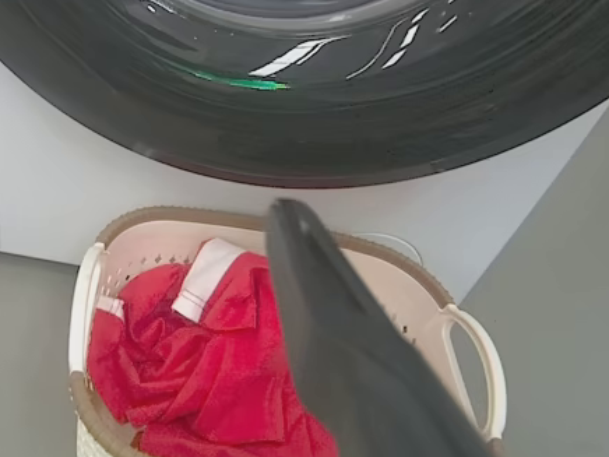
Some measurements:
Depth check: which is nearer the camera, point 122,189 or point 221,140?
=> Point 221,140.
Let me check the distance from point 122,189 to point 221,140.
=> 14.2cm.
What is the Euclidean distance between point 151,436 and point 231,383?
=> 7.2cm.
